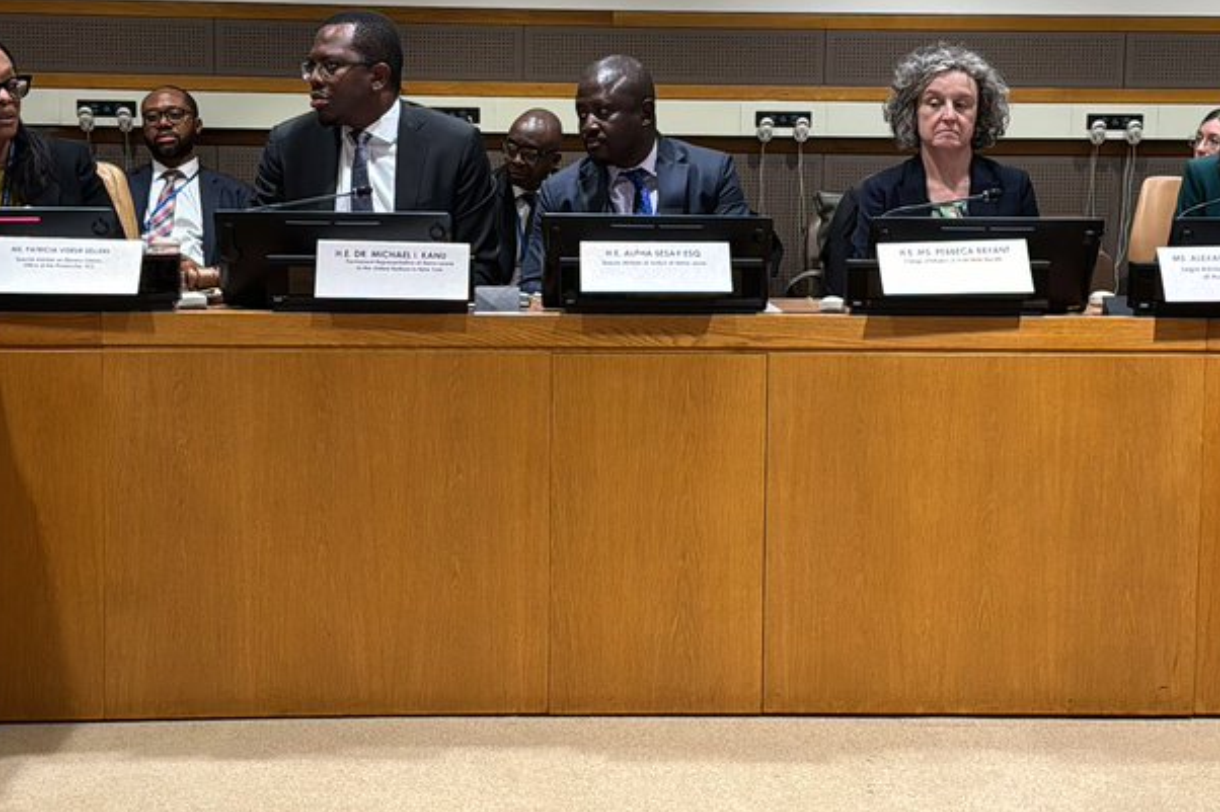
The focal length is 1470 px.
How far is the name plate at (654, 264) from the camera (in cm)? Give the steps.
Opposite edges: (578, 266), (732, 268)
Actual size ≈ 31.1 cm
Size in pixels = √((732 − 578)² + (268 − 266)²) = 154 px
Depth = focal length × actual size / size in pixels = 1470 × 31.1 / 154 = 296.9 cm
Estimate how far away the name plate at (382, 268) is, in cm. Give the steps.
Opposite edges: (313, 270), (471, 273)
Actual size ≈ 31.8 cm
Size in pixels = √((471 − 313)² + (273 − 270)²) = 158 px
Depth = focal length × actual size / size in pixels = 1470 × 31.8 / 158 = 295.9 cm
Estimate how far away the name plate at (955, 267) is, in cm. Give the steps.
Opposite edges: (877, 267), (1031, 267)
Actual size ≈ 31.2 cm
Size in pixels = 1031 − 877 = 154 px
Depth = focal length × actual size / size in pixels = 1470 × 31.2 / 154 = 297.8 cm
